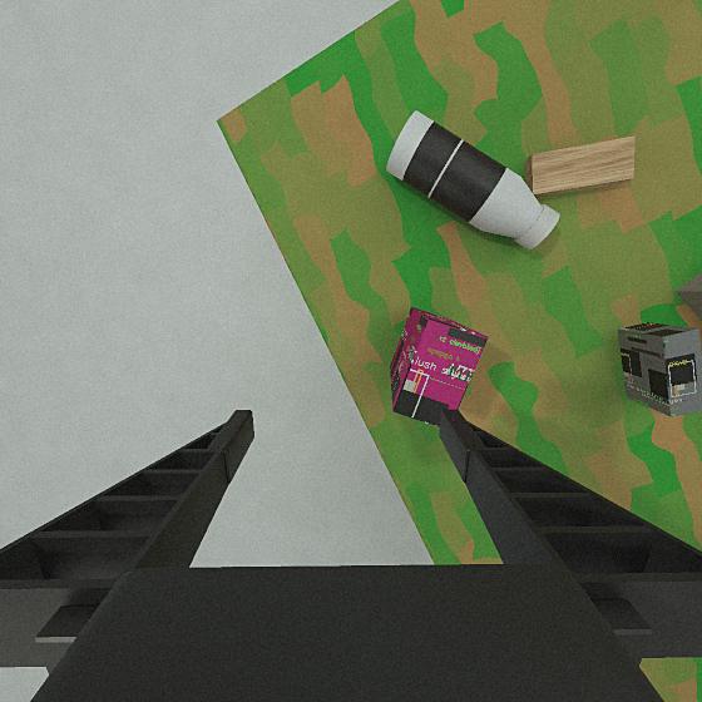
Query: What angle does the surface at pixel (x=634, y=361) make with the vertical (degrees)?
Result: 0
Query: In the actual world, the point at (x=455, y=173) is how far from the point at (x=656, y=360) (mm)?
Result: 203
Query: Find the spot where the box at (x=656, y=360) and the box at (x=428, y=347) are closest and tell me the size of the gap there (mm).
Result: 141
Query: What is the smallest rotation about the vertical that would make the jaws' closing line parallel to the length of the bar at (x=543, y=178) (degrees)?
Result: 8
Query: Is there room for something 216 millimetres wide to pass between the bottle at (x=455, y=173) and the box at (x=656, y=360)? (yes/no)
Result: No.
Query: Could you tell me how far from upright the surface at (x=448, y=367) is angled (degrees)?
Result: 90
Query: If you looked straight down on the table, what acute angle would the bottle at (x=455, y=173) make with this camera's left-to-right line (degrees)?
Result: 31
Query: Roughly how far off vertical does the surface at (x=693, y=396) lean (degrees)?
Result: 90
